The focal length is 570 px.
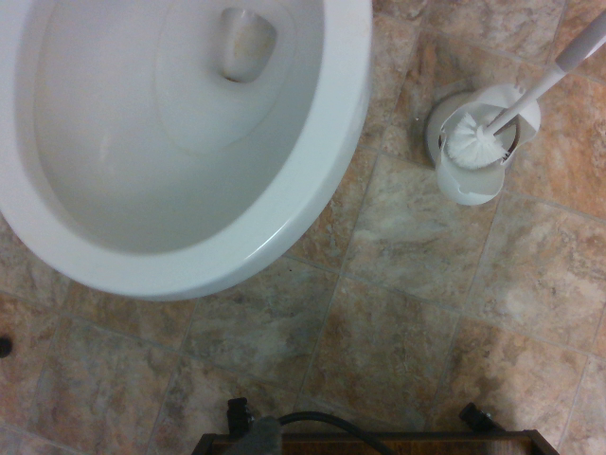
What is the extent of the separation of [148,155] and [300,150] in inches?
8.88

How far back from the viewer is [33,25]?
584 millimetres

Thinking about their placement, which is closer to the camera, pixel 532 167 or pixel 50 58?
pixel 50 58

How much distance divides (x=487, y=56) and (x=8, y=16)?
65.5 cm

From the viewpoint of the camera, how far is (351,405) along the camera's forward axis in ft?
2.89

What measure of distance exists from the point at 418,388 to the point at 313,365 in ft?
0.53

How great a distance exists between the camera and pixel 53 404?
2.934 feet

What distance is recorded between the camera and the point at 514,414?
876 mm

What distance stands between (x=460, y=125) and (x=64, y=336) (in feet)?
2.19

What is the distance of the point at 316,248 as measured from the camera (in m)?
0.89

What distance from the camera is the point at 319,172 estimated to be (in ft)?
1.71

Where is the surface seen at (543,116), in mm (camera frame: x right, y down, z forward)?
(363, -159, 879)

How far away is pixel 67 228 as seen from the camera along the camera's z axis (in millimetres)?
549

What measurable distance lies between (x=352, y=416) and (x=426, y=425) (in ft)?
0.37

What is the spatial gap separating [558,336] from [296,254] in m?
0.41

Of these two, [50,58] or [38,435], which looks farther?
[38,435]

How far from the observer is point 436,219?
2.903 ft

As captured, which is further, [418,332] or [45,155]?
[418,332]

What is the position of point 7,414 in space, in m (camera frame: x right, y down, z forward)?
(-0.460, 0.300, 0.896)

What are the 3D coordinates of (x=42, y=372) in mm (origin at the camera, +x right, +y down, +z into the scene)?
(-406, 234, 896)

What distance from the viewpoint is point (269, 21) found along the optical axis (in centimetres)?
74.2
